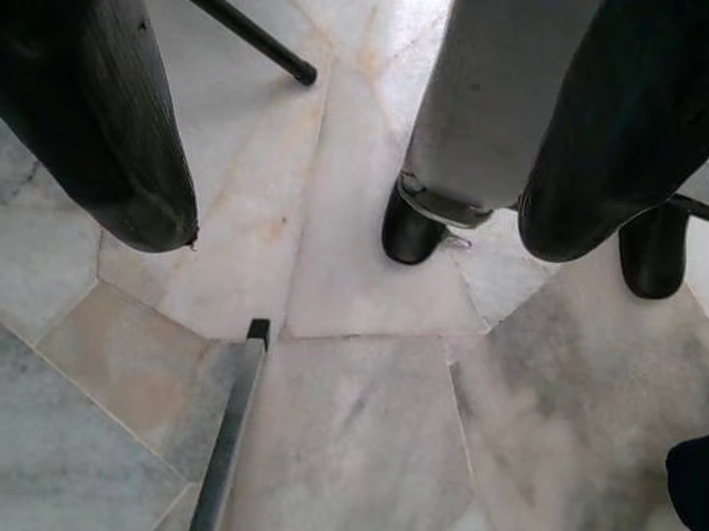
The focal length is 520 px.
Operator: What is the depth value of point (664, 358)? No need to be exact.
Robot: It's roughly 60 cm from the lens.
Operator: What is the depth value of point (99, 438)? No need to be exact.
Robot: It's roughly 61 cm from the lens.
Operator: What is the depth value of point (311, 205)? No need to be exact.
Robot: It's roughly 63 cm from the lens.
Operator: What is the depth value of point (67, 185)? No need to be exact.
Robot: It's roughly 7 cm from the lens.
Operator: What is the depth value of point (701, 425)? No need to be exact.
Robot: It's roughly 60 cm from the lens.
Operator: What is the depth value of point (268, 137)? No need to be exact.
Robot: It's roughly 63 cm from the lens.
